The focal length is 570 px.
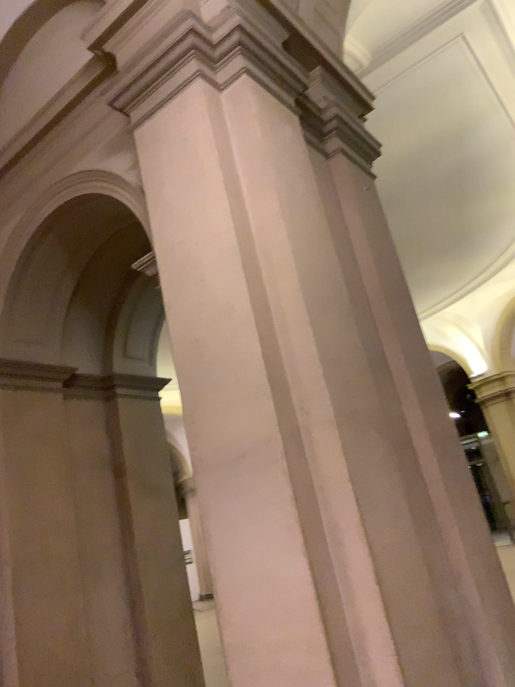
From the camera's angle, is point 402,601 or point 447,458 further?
point 447,458

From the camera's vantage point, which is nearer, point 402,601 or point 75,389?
point 402,601

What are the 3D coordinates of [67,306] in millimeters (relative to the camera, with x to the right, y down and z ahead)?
(-1589, -255, 4816)

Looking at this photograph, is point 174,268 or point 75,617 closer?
point 174,268

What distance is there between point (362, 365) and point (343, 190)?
1471 millimetres

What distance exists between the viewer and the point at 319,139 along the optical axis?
387 centimetres

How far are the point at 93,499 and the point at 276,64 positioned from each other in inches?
136

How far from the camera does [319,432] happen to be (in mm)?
2523

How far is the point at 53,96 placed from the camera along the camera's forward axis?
4207mm

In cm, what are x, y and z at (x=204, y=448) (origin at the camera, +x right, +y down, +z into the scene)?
(-24, 52, 267)

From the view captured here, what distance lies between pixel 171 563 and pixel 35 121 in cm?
370

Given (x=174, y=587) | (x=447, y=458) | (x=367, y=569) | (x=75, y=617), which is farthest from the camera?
(x=174, y=587)

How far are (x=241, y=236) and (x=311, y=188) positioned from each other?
2.27ft

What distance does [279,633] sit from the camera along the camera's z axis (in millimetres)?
2289

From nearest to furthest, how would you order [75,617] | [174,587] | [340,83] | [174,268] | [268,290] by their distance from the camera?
[268,290], [174,268], [75,617], [340,83], [174,587]

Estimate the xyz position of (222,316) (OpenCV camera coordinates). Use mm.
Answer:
(-161, -94, 2740)

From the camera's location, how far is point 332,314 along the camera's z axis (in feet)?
9.31

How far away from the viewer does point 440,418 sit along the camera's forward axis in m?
3.55

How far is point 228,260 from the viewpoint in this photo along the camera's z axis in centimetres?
277

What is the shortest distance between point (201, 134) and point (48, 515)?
2867mm

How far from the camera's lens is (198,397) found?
275 centimetres

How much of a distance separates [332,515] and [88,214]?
291cm

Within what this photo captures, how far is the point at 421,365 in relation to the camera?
3.68 m
